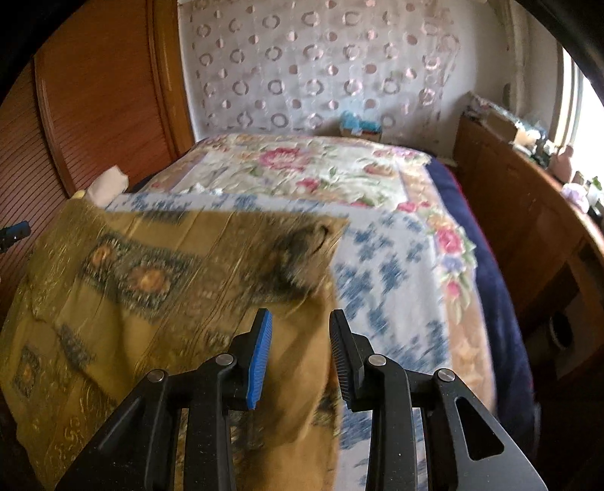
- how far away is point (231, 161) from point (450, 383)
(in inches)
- Just about 47.7 inches.
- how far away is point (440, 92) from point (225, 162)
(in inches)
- Just about 66.1 inches.
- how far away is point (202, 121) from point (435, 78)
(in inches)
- Just about 81.3 inches.
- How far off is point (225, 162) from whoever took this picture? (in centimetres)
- Around 106.9 centimetres.
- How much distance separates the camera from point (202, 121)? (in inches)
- 71.7 inches or so.
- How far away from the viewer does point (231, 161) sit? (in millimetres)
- Roughly 1073 millimetres.
